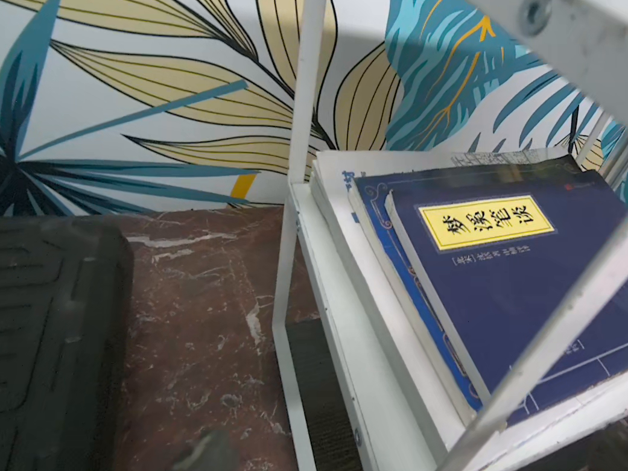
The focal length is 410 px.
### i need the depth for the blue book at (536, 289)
roughly 204 mm

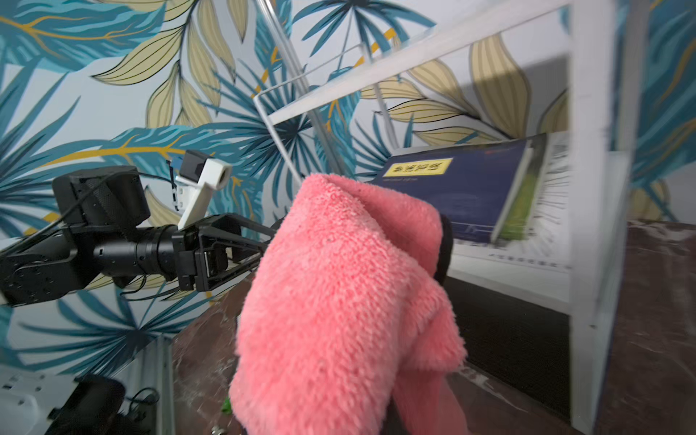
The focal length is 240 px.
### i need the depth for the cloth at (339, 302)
roughly 67 mm

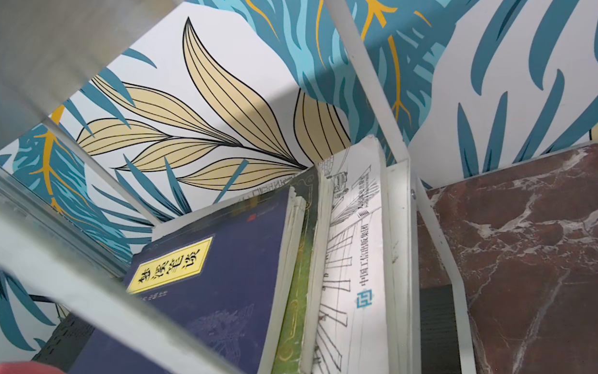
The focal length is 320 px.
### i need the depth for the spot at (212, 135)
roughly 557 mm

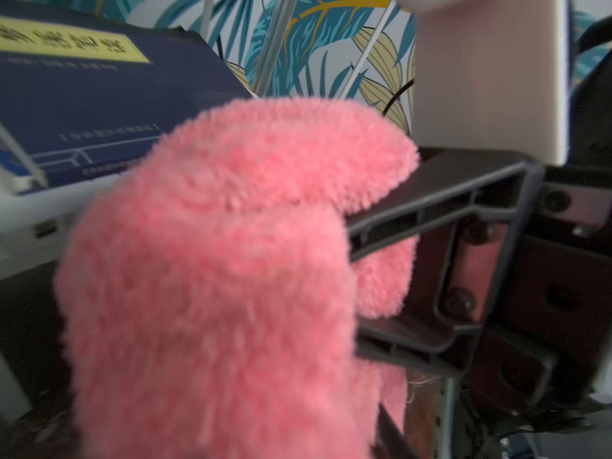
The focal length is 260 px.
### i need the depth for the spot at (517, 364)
roughly 78 mm

